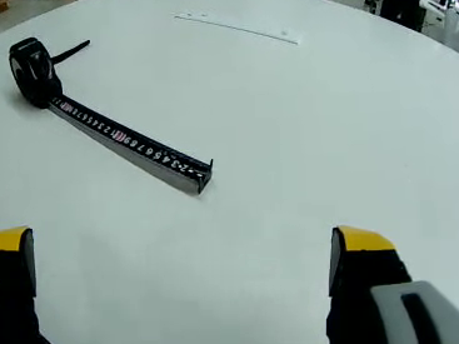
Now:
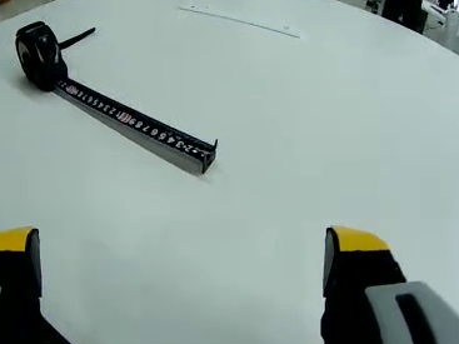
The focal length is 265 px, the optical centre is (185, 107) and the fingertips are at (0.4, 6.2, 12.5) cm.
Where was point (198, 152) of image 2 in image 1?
[194, 172]
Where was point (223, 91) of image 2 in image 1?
[219, 105]
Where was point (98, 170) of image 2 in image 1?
[93, 191]
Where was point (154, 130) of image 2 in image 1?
[149, 149]
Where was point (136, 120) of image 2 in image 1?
[131, 139]
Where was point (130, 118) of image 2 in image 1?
[125, 136]
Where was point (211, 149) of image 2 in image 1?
[207, 169]
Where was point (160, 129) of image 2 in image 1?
[155, 148]
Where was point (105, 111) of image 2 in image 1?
[100, 130]
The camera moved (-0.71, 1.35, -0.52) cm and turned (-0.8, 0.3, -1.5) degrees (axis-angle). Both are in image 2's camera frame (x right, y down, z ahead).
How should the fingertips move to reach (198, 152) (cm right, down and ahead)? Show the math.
Same point in image 1: (194, 172)
Lens distortion: too large to triangulate
Depth ≈ 23.3 cm
Right of the camera = (x - centre x) · depth / focal length = (198 - 185) · 23.3 / 265 = 1.1 cm
Down from the camera = (y - centre y) · depth / focal length = (152 - 107) · 23.3 / 265 = 4.0 cm
From the fingertips = (right, down, depth) - fingertips = (1.1, 4.0, 23.3) - (0.4, 6.2, 12.5) = (0.7, -2.2, 10.8) cm
Would closing now pinch that exact spot? no
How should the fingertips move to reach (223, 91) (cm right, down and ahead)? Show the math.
Same point in image 1: (219, 105)
Lens distortion: small
With the camera's turn undone = (219, 105) rotated by (0.8, -0.3, 1.5) degrees = (218, 102)
Parallax in y = 102 - 91 = 11 px
Pixels from centre = 102 - 107 = -5 px
Depth = (focal length · move down - pixels from centre · move ahead) / parallax = (265 · 1.35 - (-5) · (-0.52)) / 11 = (357.75 - 2.6) / 11 = 355.15 / 11 = 32.3 cm
Right of the camera = (x - centre x) · depth / focal length = (223 - 185) · 32.3 / 265 = 4.6 cm
Down from the camera = (y - centre y) · depth / focal length = (91 - 107) · 32.3 / 265 = -2.0 cm
From the fingertips = (right, down, depth) - fingertips = (4.6, -2.0, 32.3) - (0.4, 6.2, 12.5) = (4.2, -8.2, 19.8) cm
Would closing now pinch that exact spot? no
